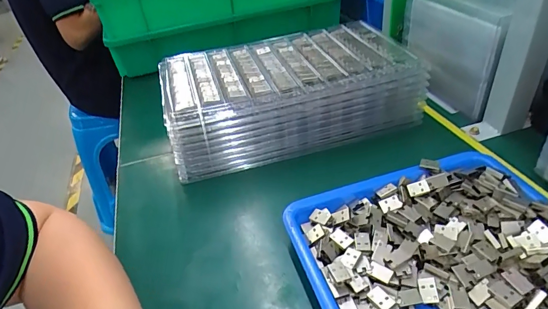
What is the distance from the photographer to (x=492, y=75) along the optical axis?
0.419 meters

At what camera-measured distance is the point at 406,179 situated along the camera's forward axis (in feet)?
1.148

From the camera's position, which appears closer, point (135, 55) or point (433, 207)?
point (433, 207)

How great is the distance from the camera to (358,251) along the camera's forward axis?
30.0 centimetres

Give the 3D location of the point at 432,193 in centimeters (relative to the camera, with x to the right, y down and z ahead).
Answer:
(14.5, 3.6, 34.4)

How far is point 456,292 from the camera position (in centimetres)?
27.6

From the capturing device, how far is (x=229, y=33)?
0.695 m

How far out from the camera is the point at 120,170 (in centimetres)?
45.6

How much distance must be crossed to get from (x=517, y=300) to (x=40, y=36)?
3.932 ft

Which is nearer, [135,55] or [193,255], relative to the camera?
[193,255]

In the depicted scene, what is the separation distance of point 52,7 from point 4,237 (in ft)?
2.907

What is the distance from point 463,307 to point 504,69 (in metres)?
0.264

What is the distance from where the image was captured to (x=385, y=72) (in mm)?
426

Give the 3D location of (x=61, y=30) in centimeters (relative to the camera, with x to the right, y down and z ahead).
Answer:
(-55.4, -32.2, 98.2)

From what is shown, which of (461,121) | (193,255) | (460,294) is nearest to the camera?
(460,294)

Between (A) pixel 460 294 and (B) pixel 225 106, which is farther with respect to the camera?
(B) pixel 225 106

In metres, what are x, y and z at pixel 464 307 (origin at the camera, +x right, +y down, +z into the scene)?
(0.136, 0.109, 0.270)

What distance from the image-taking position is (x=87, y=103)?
1150 mm

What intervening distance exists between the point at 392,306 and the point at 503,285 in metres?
0.076

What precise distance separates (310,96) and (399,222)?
0.164 m

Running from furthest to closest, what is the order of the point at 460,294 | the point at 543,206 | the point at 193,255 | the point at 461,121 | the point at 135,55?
1. the point at 135,55
2. the point at 461,121
3. the point at 193,255
4. the point at 543,206
5. the point at 460,294

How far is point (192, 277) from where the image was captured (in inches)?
13.07

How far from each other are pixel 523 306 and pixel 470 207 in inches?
3.66
